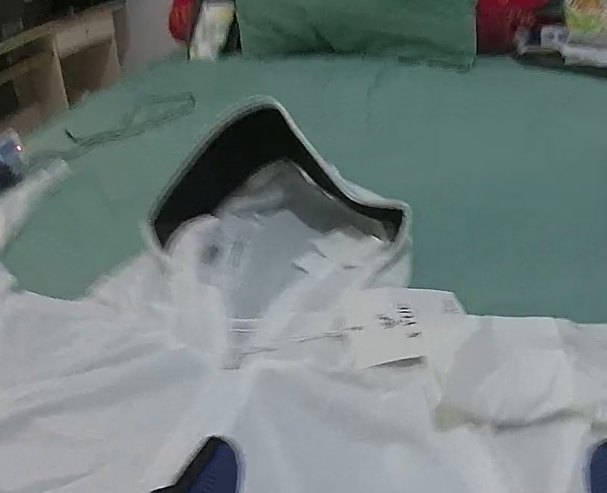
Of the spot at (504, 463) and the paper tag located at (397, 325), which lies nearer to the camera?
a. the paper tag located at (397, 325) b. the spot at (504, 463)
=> b
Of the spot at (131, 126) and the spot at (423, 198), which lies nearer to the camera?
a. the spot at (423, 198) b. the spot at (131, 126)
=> a
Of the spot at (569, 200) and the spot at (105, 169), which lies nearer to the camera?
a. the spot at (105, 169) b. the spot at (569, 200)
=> b
